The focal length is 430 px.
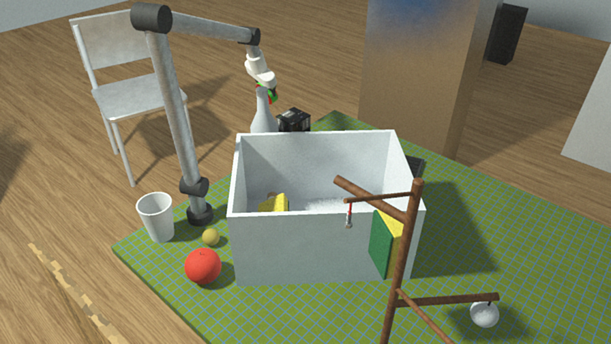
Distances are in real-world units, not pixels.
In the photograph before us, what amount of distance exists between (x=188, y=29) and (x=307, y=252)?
0.534 metres

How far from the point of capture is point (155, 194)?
3.552 ft

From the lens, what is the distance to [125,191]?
2.476m

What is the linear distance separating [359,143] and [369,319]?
434 millimetres

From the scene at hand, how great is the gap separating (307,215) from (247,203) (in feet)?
1.249

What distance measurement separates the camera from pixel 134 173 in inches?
102.52

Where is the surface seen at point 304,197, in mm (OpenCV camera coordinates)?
(-3, 72, 1224)

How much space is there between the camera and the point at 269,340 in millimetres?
886

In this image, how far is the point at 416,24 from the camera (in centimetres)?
214.0

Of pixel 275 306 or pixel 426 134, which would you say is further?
pixel 426 134

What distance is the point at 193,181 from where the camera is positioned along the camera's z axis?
1.059 meters

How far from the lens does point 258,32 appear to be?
126.7cm

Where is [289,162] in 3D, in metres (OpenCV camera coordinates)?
(-0.042, -0.024, 1.145)

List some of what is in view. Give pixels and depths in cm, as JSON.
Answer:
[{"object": "sponge", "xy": [384, 243], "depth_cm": 72.3}, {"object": "cup", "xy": [159, 221], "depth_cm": 104.2}, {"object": "ball", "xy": [211, 237], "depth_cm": 106.2}]

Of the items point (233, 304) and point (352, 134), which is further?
point (352, 134)

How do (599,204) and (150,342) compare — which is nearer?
(150,342)

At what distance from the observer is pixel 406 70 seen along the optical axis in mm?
2298

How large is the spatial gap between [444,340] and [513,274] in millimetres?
636
